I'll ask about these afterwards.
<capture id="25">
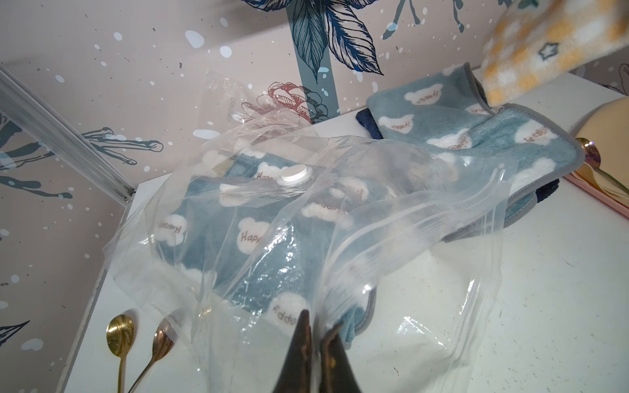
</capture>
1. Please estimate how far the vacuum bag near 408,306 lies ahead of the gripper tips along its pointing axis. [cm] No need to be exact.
14
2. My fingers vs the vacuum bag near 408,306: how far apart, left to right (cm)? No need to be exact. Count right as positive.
13
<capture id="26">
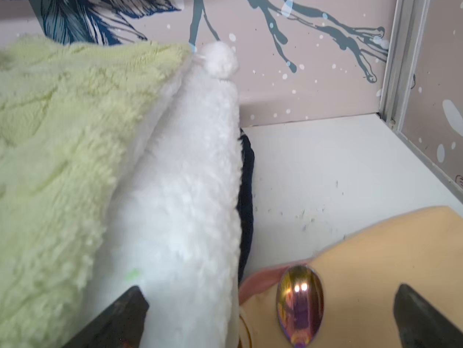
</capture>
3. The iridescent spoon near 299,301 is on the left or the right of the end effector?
right
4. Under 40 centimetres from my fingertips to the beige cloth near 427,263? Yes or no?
yes
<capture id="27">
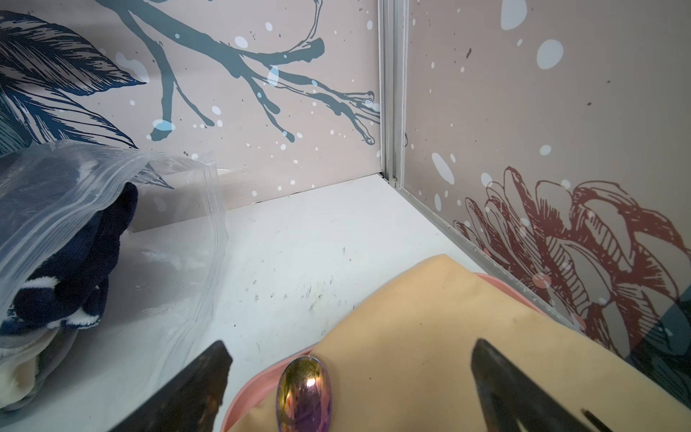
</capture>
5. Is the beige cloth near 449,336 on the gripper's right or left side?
right
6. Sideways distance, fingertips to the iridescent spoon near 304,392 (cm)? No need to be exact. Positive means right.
-3
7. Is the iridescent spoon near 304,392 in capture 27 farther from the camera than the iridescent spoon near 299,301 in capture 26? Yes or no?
no
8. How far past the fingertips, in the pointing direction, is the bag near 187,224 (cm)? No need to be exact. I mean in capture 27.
30
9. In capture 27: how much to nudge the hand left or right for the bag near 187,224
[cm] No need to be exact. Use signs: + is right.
-28
